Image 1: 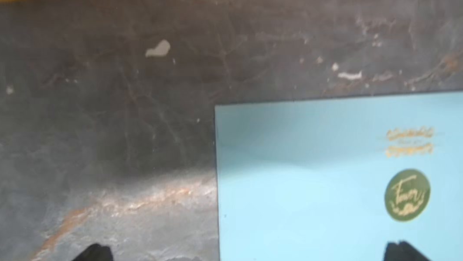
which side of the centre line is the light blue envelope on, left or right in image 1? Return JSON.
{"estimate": "right"}

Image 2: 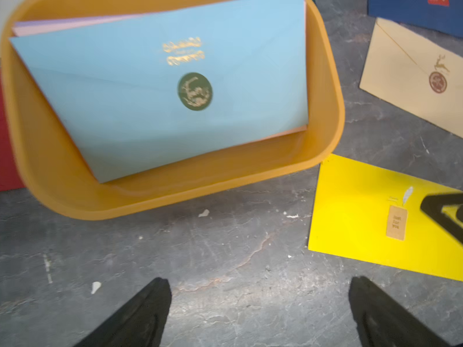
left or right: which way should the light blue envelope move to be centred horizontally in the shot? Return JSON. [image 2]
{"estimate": "right"}

